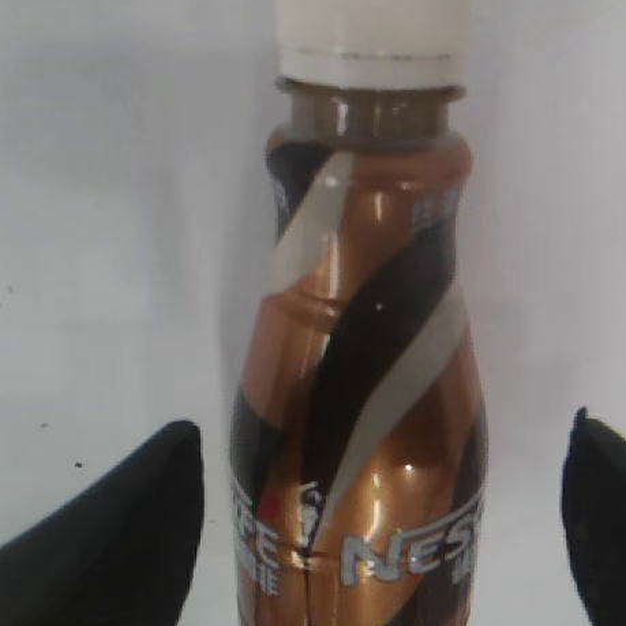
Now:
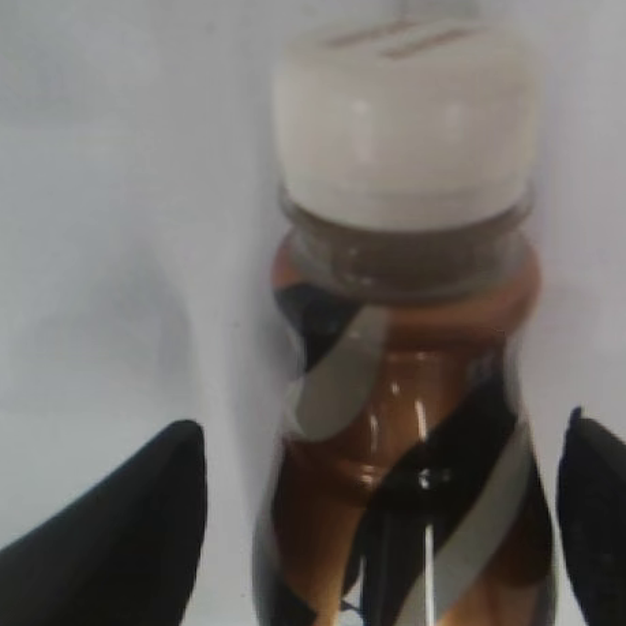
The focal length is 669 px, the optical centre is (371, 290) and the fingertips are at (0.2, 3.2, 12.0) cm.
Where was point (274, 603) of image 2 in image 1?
[256, 442]
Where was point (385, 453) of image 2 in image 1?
[345, 288]
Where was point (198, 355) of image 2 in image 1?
[196, 261]
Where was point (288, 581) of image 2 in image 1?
[262, 417]
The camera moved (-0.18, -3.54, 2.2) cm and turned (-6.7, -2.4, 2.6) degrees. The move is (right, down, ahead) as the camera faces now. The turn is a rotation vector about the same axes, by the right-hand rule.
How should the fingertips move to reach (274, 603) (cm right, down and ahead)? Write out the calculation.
In image 1: (256, 442)
Lens distortion: small
Corrected for the turn = (256, 442) rotated by (6.7, 2.4, -2.6) degrees = (292, 365)
Disparity in y = 365 − 603 = -238 px
Pixels from centre = 365 − 290 = 75 px
Depth = (focal length × move down − pixels from centre × move ahead) / disparity = (669 × (-3.54) − 75 × 2.2) / (-238) = (-2368.26 − 165) / (-238) = -2533.26 / (-238) = 10.6 cm
Right of the camera = (x − centre x) × depth / focal length = (274 − 371) × 10.6 / 669 = -1.5 cm
Down from the camera = (y − centre y) × depth / focal length = (603 − 290) × 10.6 / 669 = 5.0 cm
Offset = (right, down, depth) − fingertips = (-1.5, 5.0, 10.6) − (0.2, 3.2, 12.0) = (-1.7, 1.8, -1.4) cm
If I closed now, would that point be between the fingertips? maybe
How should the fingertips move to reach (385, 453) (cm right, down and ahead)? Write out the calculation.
In image 1: (345, 288)
Lens distortion: small
Corrected for the turn = (345, 288) rotated by (6.7, 2.4, -2.6) degrees = (371, 210)
Disparity in y = 210 − 453 = -243 px
Pixels from centre = 210 − 290 = -80 px
Depth = (focal length × move down − pixels from centre × move ahead) / disparity = (669 × (-3.54) − (-80) × 2.2) / (-243) = (-2368.26 − (-176)) / (-243) = -2192.26 / (-243) = 9.0 cm
Right of the camera = (x − centre x) × depth / focal length = (385 − 371) × 9.0 / 669 = 0.2 cm
Down from the camera = (y − centre y) × depth / focal length = (453 − 290) × 9.0 / 669 = 2.2 cm
Offset = (right, down, depth) − fingertips = (0.2, 2.2, 9.0) − (0.2, 3.2, 12.0) = (0.0, -1.0, -3.0) cm
If I closed now, would that point be between the fingertips? no
